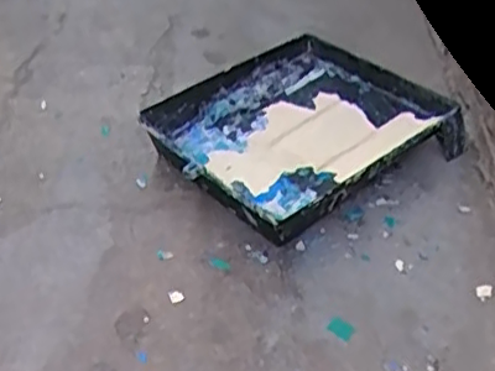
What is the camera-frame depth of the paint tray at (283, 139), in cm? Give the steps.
Edge pixels: (140, 113), (465, 139)
Physical size across the line of sight ≈ 47.2 cm
Size in the image = √((465 − 140)² + (139 − 113)²) = 326 px
Focal length ≈ 700 px
Depth = focal length × physical size / size in the image = 700 × 47.2 / 326 = 101.3 cm
